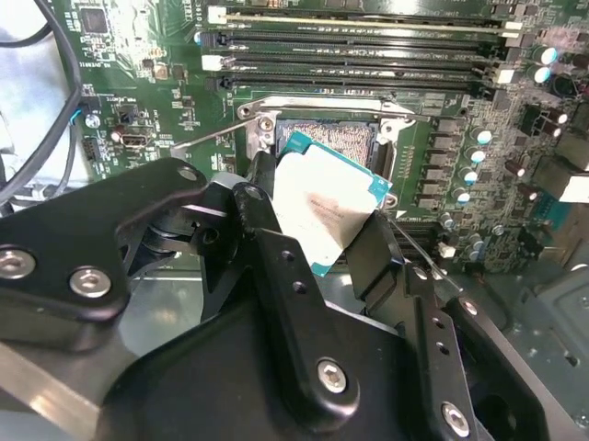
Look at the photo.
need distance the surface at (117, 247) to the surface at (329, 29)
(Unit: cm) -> 16.3cm
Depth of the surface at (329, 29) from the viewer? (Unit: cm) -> 18.5cm
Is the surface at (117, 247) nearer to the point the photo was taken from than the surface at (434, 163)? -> yes
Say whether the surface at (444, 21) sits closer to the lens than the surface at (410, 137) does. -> yes
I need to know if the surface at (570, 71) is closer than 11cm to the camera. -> no
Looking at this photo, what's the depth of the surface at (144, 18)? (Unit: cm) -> 18.3cm
